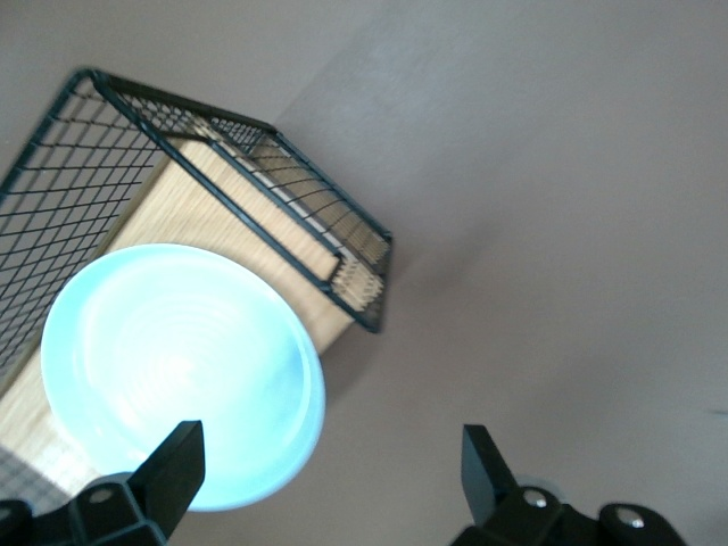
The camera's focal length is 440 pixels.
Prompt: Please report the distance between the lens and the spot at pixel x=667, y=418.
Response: The z-distance from the camera to the spot at pixel x=667, y=418 is 44.6 cm.

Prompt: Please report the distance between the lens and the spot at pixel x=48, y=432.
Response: The z-distance from the camera to the spot at pixel x=48, y=432 is 30.9 cm.

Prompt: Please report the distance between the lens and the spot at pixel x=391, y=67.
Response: The z-distance from the camera to the spot at pixel x=391, y=67 is 39.0 cm.

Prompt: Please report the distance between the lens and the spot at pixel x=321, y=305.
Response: The z-distance from the camera to the spot at pixel x=321, y=305 is 27.8 cm.

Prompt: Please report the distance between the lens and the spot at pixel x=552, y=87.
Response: The z-distance from the camera to the spot at pixel x=552, y=87 is 38.3 cm.

